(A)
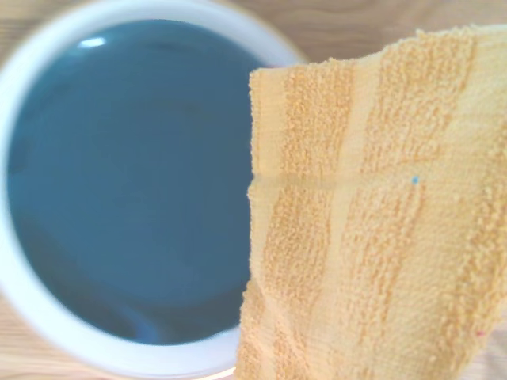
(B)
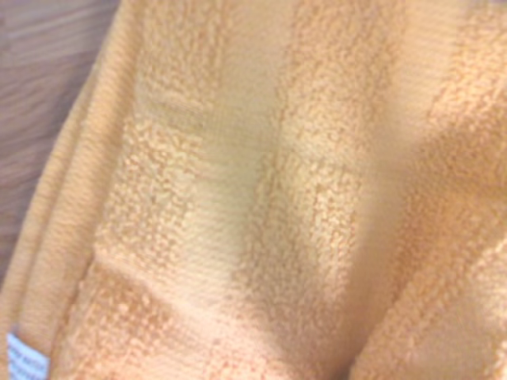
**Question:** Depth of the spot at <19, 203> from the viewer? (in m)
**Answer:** 0.152 m

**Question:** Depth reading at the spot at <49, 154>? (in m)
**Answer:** 0.150 m

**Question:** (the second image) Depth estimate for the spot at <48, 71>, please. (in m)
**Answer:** 0.148 m

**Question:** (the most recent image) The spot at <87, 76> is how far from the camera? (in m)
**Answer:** 0.147 m

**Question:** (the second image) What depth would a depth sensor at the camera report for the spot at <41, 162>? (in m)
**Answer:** 0.151 m

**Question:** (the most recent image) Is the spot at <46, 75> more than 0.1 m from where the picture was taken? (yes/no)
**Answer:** Yes

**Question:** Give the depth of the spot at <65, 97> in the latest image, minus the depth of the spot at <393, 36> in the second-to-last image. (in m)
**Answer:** -0.167 m

